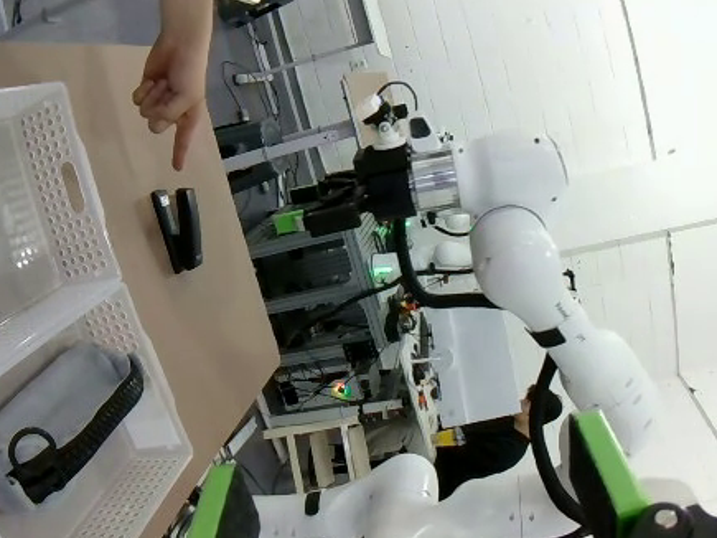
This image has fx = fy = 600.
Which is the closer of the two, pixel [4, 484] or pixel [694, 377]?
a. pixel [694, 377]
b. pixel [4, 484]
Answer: b
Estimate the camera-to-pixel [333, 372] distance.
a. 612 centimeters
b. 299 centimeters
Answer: b
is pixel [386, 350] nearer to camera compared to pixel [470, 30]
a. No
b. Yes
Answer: b
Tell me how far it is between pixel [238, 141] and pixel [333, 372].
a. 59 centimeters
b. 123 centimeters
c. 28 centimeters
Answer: b
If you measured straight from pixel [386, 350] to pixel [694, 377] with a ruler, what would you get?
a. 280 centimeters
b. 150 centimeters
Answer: a
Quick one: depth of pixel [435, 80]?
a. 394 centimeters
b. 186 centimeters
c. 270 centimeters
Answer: a
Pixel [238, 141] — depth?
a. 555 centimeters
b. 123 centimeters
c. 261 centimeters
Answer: c
